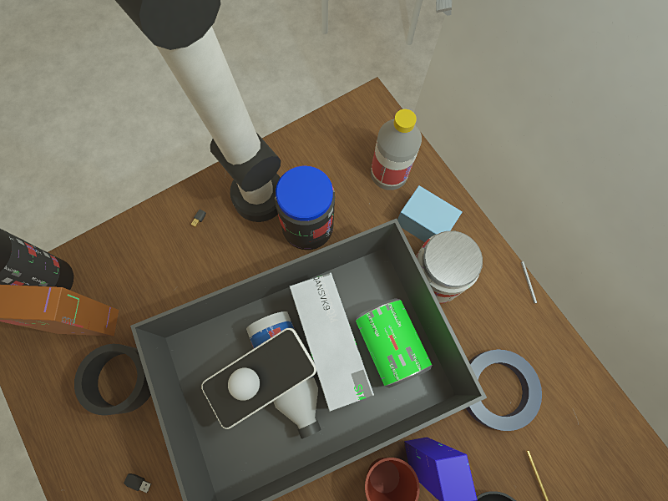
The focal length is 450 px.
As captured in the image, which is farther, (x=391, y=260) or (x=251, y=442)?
(x=391, y=260)

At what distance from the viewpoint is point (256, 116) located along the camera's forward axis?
189.4 centimetres

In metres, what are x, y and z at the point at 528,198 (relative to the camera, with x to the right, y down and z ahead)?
(0.383, -0.102, 0.888)

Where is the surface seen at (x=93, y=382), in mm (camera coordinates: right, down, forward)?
(-351, 191, 659)

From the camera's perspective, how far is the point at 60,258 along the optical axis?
0.728 m

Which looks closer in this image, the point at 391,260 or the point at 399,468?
the point at 399,468

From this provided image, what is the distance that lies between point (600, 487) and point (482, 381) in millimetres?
213

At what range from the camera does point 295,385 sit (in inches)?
23.21

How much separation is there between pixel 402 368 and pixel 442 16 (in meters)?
1.952

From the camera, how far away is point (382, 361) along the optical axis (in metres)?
0.629

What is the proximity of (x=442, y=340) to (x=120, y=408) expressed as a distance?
45.2cm

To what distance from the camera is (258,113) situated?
1.897 meters

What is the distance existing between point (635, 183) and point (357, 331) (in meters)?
0.459

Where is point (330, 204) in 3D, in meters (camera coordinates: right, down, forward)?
(-0.005, -0.063, 0.625)

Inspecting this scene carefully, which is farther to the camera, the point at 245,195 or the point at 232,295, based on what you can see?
the point at 245,195

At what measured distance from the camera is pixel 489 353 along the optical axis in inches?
26.56

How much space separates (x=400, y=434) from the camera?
1.801 feet

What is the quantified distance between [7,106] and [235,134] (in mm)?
1900

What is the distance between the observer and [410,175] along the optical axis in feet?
2.579

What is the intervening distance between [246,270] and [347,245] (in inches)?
7.44

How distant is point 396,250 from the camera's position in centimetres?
68.1
